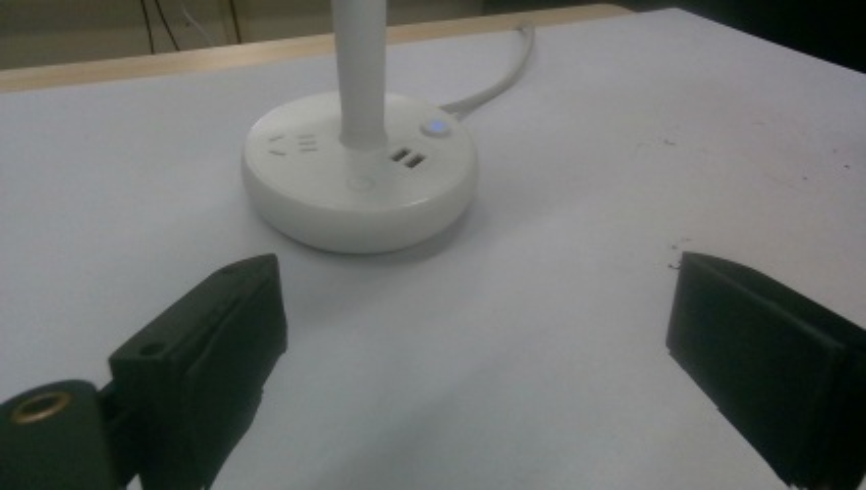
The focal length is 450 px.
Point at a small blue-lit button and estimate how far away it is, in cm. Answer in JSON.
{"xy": [434, 127], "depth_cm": 23.4}
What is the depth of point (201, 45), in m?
1.24
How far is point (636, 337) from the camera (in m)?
0.18
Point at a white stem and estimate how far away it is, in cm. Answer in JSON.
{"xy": [368, 35], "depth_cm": 18.2}
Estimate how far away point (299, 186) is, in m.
0.19
